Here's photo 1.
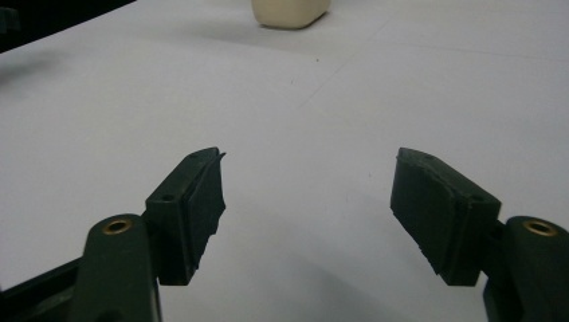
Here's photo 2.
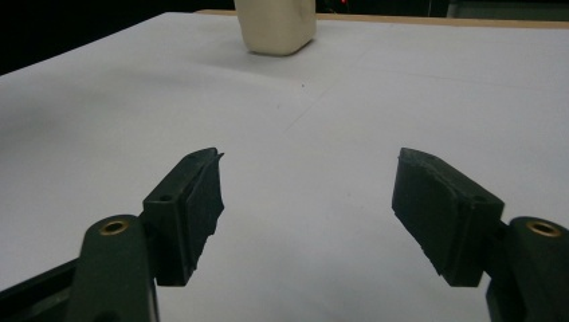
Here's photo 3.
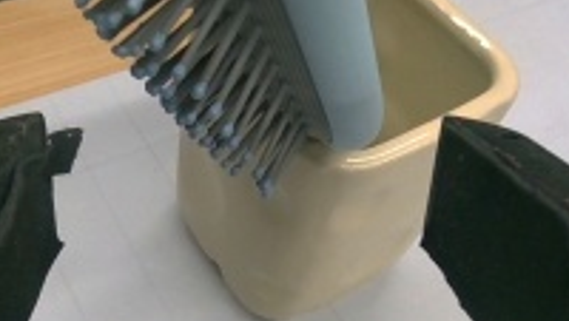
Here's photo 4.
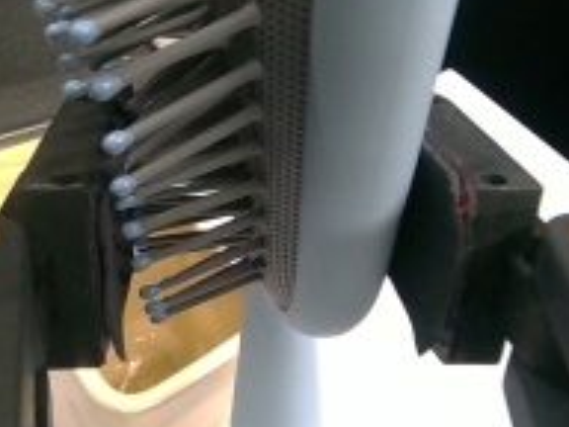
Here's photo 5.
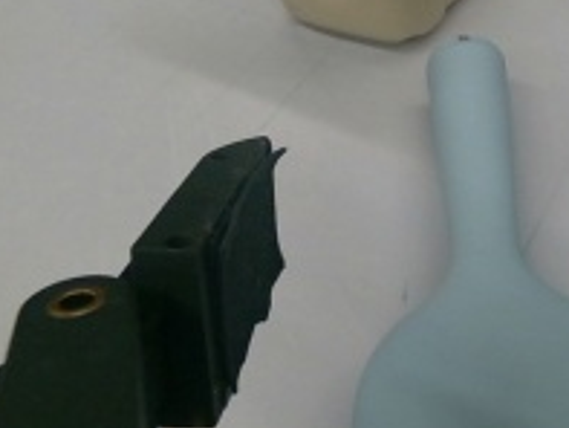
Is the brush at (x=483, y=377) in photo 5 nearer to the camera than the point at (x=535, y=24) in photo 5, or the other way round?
brush at (x=483, y=377) in photo 5
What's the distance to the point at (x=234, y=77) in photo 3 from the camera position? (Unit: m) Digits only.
0.106
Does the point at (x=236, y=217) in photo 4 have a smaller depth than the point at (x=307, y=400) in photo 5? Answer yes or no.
Yes.
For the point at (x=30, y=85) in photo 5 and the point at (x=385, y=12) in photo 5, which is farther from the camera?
point at (x=30, y=85) in photo 5
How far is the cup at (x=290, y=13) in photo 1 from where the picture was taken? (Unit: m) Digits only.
0.325
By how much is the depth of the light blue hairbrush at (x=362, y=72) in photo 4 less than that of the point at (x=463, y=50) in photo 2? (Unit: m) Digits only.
0.239
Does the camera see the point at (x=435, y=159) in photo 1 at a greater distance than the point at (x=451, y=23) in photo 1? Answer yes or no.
No.
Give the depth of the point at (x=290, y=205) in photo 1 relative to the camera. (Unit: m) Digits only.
0.162
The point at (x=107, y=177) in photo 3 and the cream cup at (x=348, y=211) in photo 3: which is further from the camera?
point at (x=107, y=177) in photo 3
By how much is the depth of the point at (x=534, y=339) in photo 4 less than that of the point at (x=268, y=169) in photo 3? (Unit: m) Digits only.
0.052
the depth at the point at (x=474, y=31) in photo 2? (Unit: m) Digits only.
0.346
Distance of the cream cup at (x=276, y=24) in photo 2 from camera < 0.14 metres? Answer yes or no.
No.
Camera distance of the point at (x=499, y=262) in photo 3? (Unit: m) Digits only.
0.094
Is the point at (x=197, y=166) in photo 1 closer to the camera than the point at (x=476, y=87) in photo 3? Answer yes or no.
Yes.
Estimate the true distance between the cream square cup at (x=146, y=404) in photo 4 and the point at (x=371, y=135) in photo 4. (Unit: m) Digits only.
0.166
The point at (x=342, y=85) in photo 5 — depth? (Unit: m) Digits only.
0.266
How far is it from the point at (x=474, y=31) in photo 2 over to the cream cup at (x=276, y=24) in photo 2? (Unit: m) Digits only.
0.236
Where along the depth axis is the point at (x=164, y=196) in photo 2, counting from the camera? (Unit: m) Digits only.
0.070
